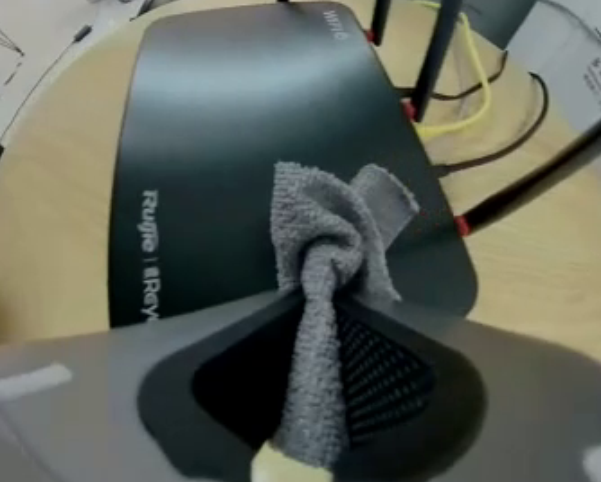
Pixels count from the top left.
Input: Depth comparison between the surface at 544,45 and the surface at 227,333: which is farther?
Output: surface at 544,45
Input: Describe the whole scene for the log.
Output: A dark Ruijie Reyee router with black antennas and red antenna bases sits on a light wood-look round table. A grey textured cloth is bunched up on its near edge, at the gripper. Yellow and black cables run along the router's back side.
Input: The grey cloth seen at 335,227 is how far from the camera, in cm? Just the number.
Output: 11.0
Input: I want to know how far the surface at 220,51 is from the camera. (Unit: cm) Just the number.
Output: 14.3
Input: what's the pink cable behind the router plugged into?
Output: No pink cable; there's a yellow one.
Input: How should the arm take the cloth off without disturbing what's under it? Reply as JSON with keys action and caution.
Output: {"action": "pinch the bunched cloth and lift it straight up slowly", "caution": "don't press on the router or snag its antennas and cables"}
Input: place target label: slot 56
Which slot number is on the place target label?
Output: The place target label says slot 56.
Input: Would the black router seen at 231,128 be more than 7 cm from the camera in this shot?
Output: Yes
